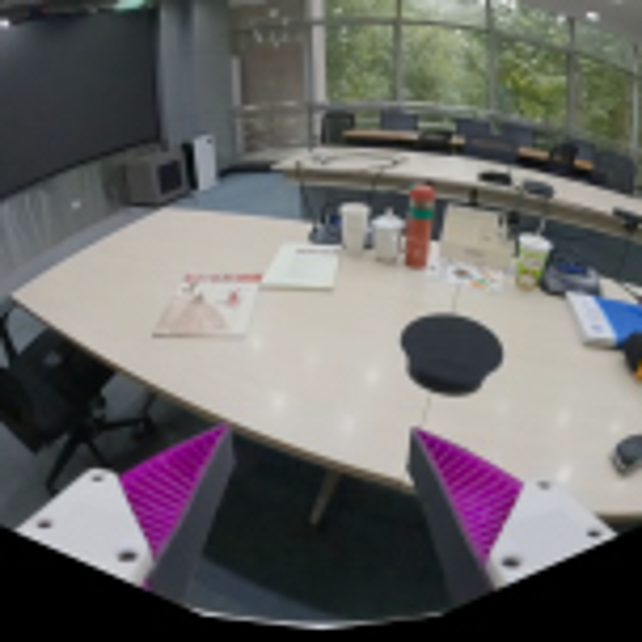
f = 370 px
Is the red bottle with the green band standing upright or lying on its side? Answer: Standing upright
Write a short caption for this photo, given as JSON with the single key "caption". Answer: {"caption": "A robot gripper in front of a pale meeting table with cups, a bottle and papers on it"}
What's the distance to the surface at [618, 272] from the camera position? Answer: roughly 2.00 m
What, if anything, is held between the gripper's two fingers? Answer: Nothing
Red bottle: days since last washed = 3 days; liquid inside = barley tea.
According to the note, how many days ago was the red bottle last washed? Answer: The red bottle was last washed 3 days ago.
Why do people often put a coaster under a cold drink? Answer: A coaster catches the moisture that drips off the glass, so the surface underneath isn't marked.
